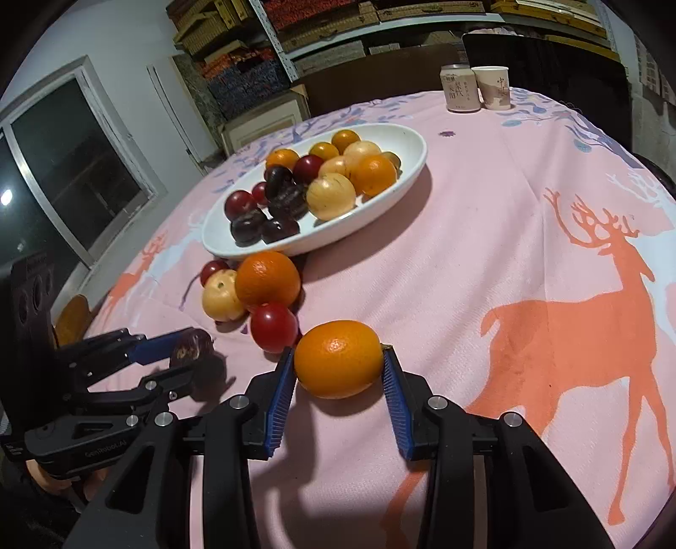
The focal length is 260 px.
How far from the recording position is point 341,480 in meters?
0.09

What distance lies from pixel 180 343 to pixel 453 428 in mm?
165

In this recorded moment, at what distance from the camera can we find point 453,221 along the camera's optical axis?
7.01 inches

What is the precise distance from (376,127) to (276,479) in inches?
14.23

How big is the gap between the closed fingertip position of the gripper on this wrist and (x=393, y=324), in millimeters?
35

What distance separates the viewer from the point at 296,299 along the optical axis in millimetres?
186

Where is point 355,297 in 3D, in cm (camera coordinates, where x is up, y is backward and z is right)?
(-0.6, -16.7, 1.0)

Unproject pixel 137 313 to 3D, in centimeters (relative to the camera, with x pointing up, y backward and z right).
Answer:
(-3.3, -26.2, -26.3)

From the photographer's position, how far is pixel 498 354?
102mm

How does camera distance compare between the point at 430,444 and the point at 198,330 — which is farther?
the point at 198,330

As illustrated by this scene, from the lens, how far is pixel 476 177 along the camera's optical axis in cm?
20.6

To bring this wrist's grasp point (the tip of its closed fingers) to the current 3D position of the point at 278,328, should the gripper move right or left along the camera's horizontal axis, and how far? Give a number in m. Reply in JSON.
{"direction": "left", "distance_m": 0.036}

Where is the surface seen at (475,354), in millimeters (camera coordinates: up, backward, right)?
(-30, -104, 61)

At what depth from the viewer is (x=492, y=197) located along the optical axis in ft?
0.59

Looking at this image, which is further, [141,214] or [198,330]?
[141,214]

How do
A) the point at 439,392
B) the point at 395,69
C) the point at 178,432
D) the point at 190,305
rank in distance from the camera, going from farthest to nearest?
the point at 395,69 → the point at 190,305 → the point at 439,392 → the point at 178,432

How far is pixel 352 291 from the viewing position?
17.1cm

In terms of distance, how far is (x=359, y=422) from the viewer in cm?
11.0

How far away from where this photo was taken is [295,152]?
34.0cm

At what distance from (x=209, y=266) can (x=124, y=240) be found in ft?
4.14

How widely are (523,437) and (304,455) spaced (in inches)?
3.85

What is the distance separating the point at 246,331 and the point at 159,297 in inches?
7.10

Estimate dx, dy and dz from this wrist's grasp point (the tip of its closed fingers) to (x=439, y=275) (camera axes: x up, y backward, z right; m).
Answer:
(0.044, -0.022, 0.059)

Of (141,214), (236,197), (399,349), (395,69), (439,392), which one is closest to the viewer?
(439,392)

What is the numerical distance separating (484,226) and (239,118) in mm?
1675

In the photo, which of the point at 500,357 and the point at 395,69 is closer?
the point at 500,357

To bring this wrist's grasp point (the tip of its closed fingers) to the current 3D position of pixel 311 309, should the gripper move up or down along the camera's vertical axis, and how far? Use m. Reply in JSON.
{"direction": "up", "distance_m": 0.022}
